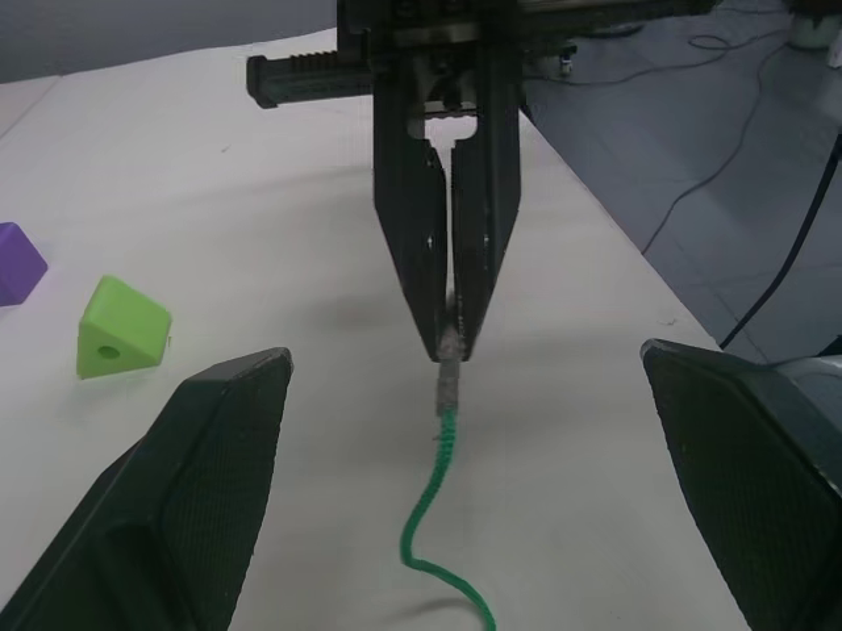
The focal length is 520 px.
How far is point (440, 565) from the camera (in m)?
0.137
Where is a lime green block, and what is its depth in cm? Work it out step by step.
Position in the image: (123, 327)
Opposite edges: (78, 327), (170, 327)
Span in pixels = 170 - 78 = 92 px
Physical span: about 3.5 cm
Distance = focal length * physical span / span in pixels = 520 * 3.5 / 92 = 19.8 cm
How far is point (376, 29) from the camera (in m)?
0.121
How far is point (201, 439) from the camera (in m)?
0.065
